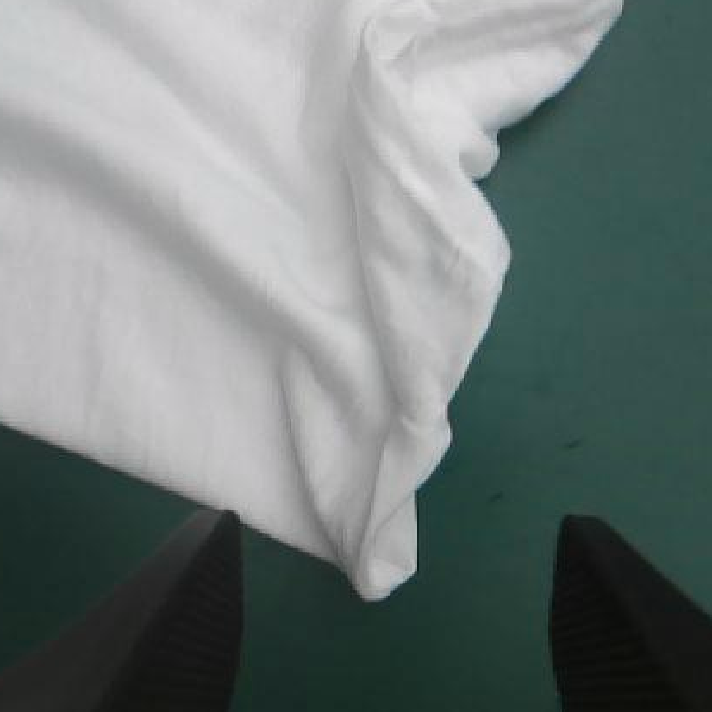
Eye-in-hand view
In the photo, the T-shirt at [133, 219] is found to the left of the gripper.
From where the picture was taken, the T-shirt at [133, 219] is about 0.29 m away.
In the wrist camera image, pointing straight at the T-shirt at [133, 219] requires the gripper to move up.
